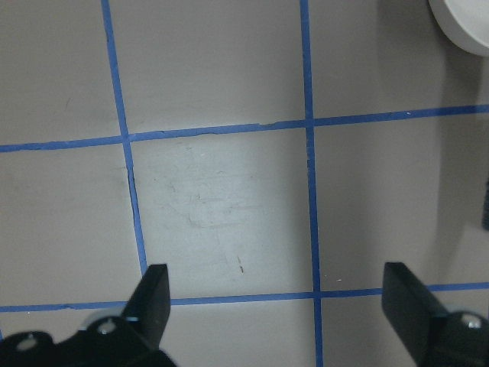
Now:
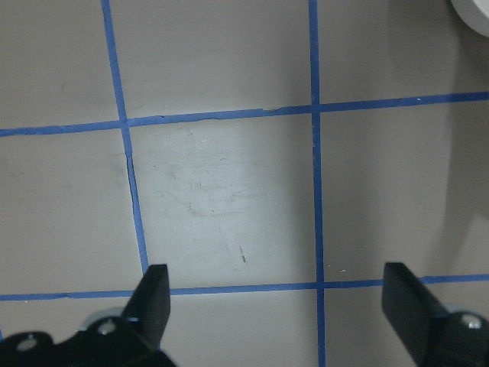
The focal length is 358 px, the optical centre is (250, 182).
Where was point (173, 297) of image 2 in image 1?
[172, 306]
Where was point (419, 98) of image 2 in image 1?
[408, 112]
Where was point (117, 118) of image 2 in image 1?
[118, 134]
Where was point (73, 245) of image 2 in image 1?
[75, 257]
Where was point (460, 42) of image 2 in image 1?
[446, 58]
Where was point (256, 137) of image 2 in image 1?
[252, 150]
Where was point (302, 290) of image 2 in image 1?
[299, 299]
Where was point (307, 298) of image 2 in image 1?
[304, 307]
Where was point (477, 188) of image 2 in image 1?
[467, 198]
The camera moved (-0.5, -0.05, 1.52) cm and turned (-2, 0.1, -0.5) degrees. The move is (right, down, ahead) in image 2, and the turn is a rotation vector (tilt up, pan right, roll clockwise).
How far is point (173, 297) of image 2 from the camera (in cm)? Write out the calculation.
Same point in image 1: (172, 306)
Lens distortion: small
Without the rotation = (172, 306) rotated by (2, -0.1, 0.5) degrees = (171, 292)
Disparity in y = 292 - 297 = -5 px, too small to triangulate
Estimated depth ≈ 50.4 cm
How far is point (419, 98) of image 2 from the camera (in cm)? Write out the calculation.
Same point in image 1: (408, 112)
Lens distortion: small
Without the rotation = (408, 112) rotated by (2, -0.1, 0.5) degrees = (409, 100)
Disparity in x = 409 - 419 = -10 px
Pixels from centre = 409 - 250 = 159 px
Depth = (focal length · move right - pixels from centre · move ahead) / disparity = (358 · (-0.5) - 159 · 1.52) / (-10) = (-179 - 241.68) / (-10) = -420.68 / (-10) = 42.1 cm
